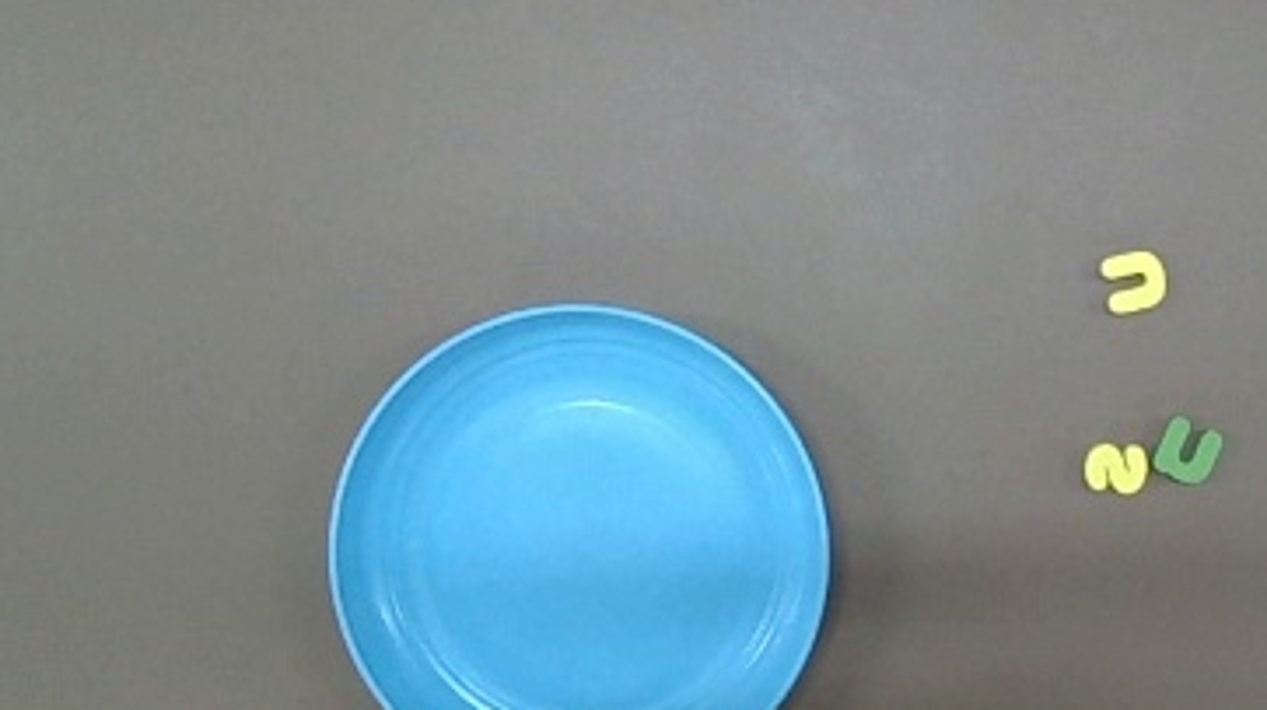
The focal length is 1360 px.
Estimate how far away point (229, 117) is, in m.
0.559
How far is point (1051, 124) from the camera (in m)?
0.555
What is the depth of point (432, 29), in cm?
55.8
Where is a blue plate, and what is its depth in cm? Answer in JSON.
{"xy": [575, 512], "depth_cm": 55.6}
